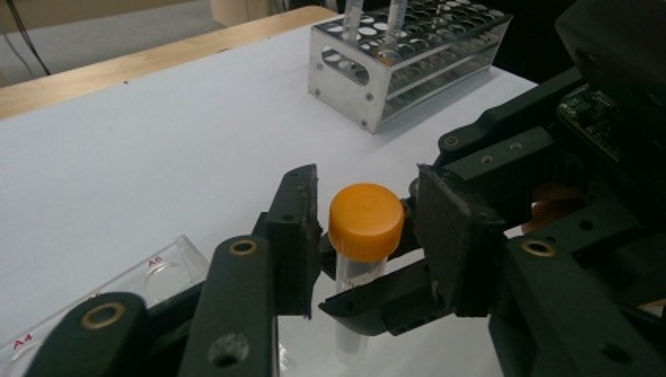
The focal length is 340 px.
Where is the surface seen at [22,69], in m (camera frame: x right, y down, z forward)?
(-1.139, -0.436, 1.246)

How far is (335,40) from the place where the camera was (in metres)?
0.33

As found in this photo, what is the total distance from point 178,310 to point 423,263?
73 mm

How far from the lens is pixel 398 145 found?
1.106ft

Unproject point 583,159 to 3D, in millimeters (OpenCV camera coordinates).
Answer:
(81, -9, 110)

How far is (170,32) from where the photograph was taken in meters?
2.00

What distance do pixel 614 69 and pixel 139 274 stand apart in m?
0.18

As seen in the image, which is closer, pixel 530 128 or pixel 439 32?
pixel 530 128

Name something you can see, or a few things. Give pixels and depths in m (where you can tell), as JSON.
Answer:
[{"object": "clear lettered plate", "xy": [157, 274]}, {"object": "orange cap", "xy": [365, 219], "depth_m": 0.094}]

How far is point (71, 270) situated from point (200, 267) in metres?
0.13

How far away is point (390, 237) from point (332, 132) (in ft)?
0.84

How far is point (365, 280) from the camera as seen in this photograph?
0.11m

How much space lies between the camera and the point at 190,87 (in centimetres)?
37.5

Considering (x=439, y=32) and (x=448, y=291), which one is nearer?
(x=448, y=291)

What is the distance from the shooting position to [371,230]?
0.09 m

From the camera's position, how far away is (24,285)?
0.680 ft

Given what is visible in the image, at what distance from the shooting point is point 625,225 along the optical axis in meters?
0.09

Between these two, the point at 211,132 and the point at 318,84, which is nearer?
the point at 211,132
